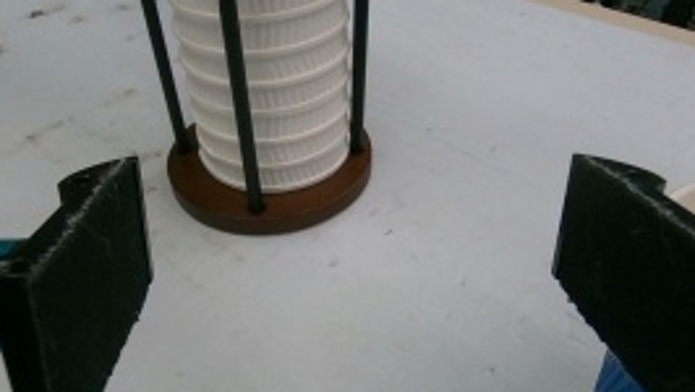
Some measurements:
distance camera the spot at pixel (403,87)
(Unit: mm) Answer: Roughly 369 millimetres.
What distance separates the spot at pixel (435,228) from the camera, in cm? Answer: Roughly 27.0 centimetres from the viewpoint.
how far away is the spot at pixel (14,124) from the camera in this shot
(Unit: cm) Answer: It's roughly 33.9 centimetres from the lens.
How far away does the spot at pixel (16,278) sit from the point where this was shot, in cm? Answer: Around 6.4 centimetres.
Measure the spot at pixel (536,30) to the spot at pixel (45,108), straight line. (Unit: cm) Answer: 34.4 centimetres or so.
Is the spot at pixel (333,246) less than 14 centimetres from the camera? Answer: No.
